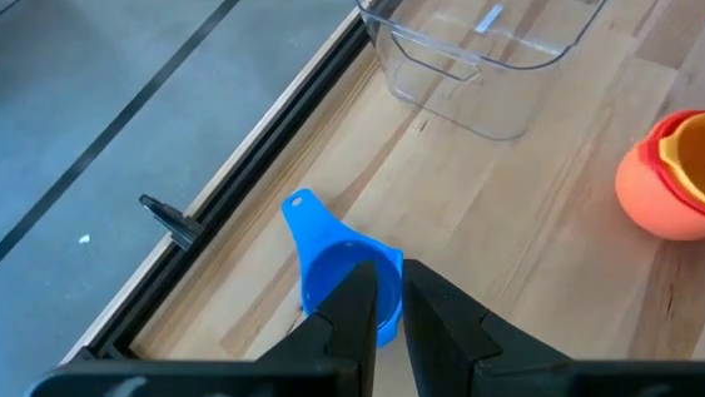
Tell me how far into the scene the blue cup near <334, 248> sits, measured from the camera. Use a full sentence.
The camera is separated from the blue cup near <334, 248> by 0.306 meters.
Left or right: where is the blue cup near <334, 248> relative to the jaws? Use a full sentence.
To line up with the blue cup near <334, 248>, the gripper must shift left.
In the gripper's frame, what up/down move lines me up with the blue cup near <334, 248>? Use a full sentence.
For the arm to point straight at the blue cup near <334, 248>, its up/down shift in the tool frame is 0.077 meters down.
